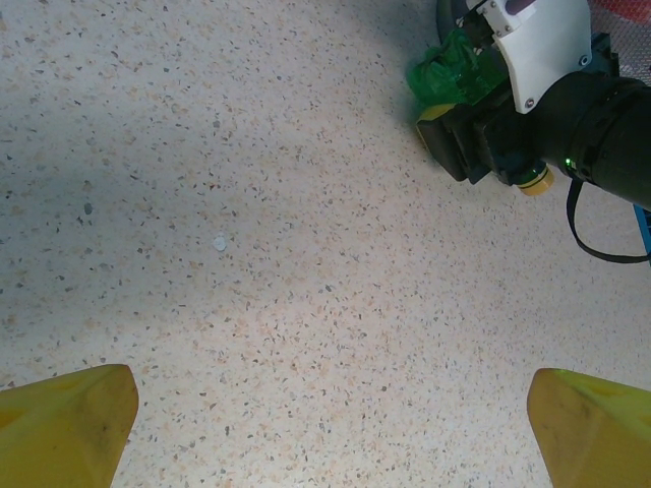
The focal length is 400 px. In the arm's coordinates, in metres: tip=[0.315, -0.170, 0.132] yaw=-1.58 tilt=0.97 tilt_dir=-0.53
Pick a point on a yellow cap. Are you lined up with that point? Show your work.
Yellow cap: pixel (541, 183)
Where the gripper would land if lowered straight down: (183, 380)
Error right in the image ~ 0.282 m
Error up in the image ~ 0.170 m
Image right, in the arm's axes = (cos(yaw), sin(yaw)) = (cos(-1.58), sin(-1.58)) = (-0.009, -1.000)
Image up, in the arm's axes = (-sin(yaw), cos(yaw)) = (1.000, -0.009)
Move = error right * image right + error up * image up = 0.282 * (-0.009, -1.000) + 0.170 * (1.000, -0.009) = (0.167, -0.284) m
Goal = tip + move = (0.315, -0.170) + (0.167, -0.284) = (0.482, -0.454) m
Distance to move = sqrt(0.167**2 + (-0.284)**2) = 0.329 m
Lined up (within 0.02 m)? 0.329 >= 0.02, so no
